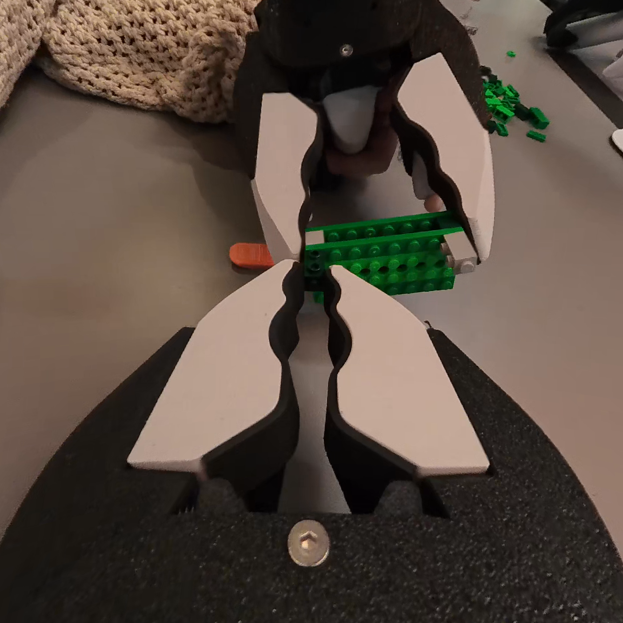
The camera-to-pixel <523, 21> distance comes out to 50cm.
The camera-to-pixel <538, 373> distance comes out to 19cm.
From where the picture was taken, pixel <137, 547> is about 5cm away.
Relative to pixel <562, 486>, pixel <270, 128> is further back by 10cm.
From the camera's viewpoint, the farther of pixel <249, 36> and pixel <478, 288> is pixel <478, 288>.
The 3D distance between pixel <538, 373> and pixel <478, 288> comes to 6cm.
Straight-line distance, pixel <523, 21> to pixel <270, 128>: 58cm.
